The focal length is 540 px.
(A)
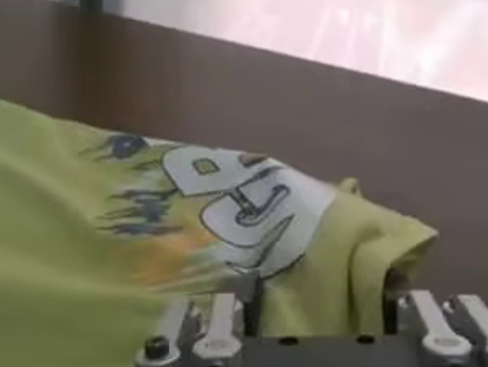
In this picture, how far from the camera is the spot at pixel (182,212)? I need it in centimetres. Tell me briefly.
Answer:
Somewhere near 30.1 cm.
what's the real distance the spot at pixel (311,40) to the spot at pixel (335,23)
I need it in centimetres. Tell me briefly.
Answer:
Best guess: 4.0 cm.
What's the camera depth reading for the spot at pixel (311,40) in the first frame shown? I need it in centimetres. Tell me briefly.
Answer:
Around 71.3 cm.
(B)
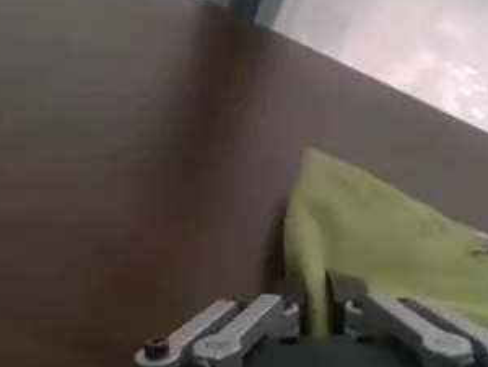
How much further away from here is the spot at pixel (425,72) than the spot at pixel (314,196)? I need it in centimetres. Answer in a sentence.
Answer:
It's 37.9 cm farther away.
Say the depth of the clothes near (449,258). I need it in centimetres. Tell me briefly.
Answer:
About 30.4 cm.
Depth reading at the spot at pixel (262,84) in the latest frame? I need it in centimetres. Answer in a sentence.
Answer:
It's 41.1 cm away.
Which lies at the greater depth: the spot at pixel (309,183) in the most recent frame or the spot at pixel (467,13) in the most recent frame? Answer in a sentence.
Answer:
The spot at pixel (467,13) in the most recent frame is further away.
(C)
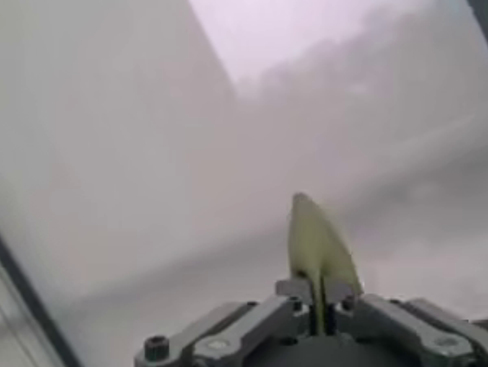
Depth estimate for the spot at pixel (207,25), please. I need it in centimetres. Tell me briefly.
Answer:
Maybe 49.0 cm.
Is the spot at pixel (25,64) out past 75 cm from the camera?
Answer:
no
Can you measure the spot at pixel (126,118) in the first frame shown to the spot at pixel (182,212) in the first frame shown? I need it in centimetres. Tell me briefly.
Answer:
approx 14.9 cm
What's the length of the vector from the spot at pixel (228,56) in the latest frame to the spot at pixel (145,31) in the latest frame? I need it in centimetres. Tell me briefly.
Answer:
About 8.6 cm, straight-line.
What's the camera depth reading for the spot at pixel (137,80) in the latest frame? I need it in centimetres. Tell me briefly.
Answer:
53.2 cm from the camera.
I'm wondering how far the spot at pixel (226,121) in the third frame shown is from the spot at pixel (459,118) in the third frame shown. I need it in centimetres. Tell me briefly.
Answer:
About 21.2 cm.
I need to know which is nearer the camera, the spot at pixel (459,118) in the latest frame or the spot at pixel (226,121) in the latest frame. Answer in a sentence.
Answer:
The spot at pixel (459,118) in the latest frame is closer.
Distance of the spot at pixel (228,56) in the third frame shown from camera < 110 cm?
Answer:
yes
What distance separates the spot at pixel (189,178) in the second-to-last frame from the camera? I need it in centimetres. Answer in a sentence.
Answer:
The depth is 29.4 cm.
